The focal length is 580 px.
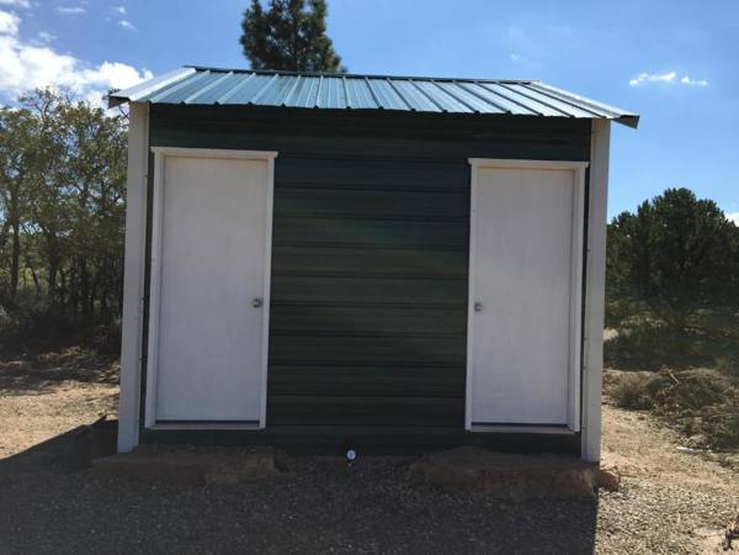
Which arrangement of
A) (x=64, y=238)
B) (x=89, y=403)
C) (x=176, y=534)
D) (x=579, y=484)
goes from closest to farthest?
(x=176, y=534)
(x=579, y=484)
(x=89, y=403)
(x=64, y=238)

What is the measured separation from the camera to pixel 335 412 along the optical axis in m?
4.56

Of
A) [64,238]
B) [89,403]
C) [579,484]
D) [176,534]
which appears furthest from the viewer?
[64,238]

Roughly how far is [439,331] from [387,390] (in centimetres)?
62

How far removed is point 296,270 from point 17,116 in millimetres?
7816

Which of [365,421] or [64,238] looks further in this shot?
[64,238]

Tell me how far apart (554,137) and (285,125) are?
214cm

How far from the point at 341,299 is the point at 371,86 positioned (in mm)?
2266

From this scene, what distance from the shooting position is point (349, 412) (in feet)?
15.0

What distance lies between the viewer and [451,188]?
4.61 metres

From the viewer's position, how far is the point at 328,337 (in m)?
4.56

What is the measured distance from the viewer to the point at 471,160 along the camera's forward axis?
15.1ft

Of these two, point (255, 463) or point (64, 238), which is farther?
point (64, 238)

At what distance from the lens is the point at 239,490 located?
4.06 meters

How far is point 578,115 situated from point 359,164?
1.71 meters

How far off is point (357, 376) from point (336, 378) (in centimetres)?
17

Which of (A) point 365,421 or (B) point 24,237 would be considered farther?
(B) point 24,237

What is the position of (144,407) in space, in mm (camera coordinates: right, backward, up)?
(-1728, -4449, -999)

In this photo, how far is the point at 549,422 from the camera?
15.3 ft

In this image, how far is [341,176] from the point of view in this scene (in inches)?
180

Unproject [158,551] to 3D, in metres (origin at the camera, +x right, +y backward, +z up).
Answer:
(-1.20, -3.29, -1.56)

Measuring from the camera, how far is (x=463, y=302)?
4602 millimetres

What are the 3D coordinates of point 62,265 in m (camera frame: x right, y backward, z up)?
(-5.55, -10.45, 0.21)
